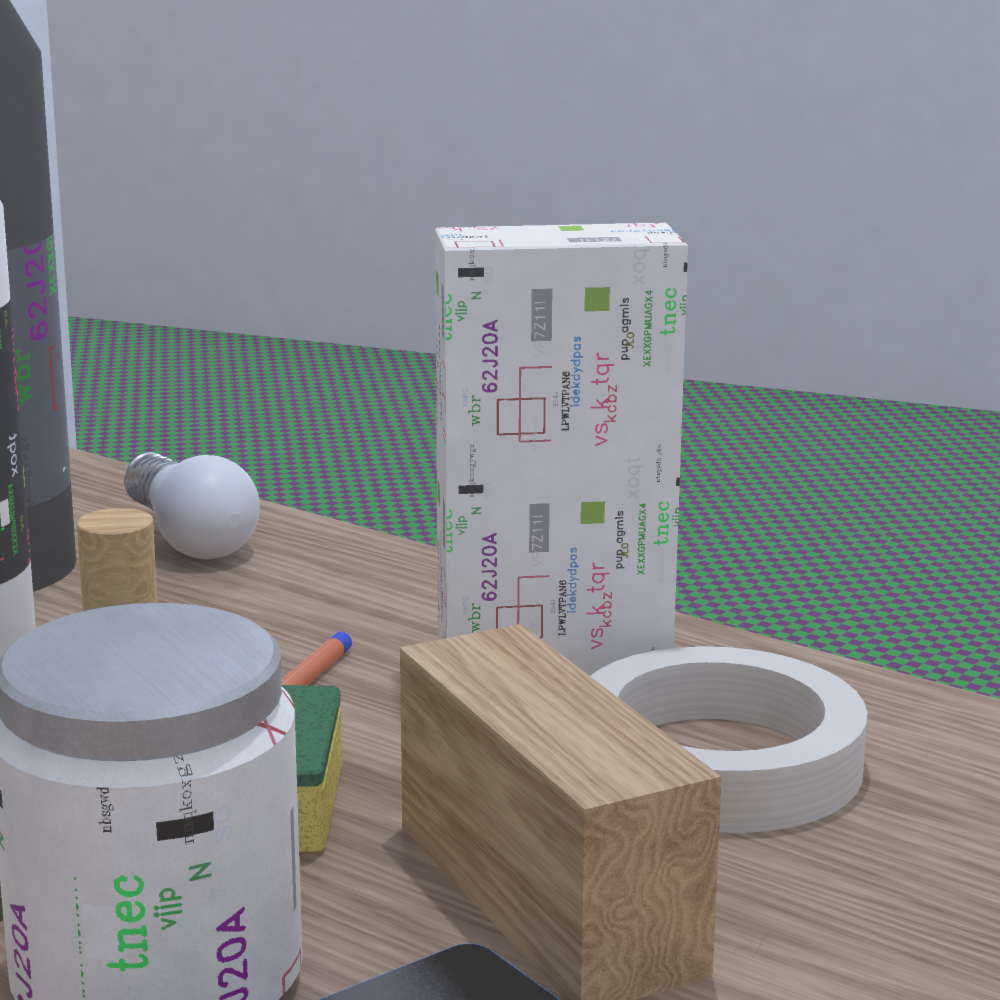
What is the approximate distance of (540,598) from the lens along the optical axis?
79.8 centimetres

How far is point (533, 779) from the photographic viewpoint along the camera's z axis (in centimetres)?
61.1

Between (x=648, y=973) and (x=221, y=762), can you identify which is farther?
(x=648, y=973)

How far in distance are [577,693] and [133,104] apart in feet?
10.913

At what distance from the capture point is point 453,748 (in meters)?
0.662

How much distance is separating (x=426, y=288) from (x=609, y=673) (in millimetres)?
2982

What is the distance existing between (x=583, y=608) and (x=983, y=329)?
2.726 metres

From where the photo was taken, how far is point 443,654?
685 millimetres

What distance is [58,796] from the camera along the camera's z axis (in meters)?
0.558

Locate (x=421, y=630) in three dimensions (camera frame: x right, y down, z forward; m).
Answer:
(-0.034, 0.056, 0.877)

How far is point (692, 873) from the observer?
1.999 ft

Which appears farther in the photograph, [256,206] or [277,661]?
[256,206]

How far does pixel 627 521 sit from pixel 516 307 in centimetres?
9.6

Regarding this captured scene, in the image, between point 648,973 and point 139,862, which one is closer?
point 139,862

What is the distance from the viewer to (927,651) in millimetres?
2491

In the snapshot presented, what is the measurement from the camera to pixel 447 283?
75.2 cm

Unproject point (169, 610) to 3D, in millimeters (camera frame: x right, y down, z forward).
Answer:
(-100, 33, 618)
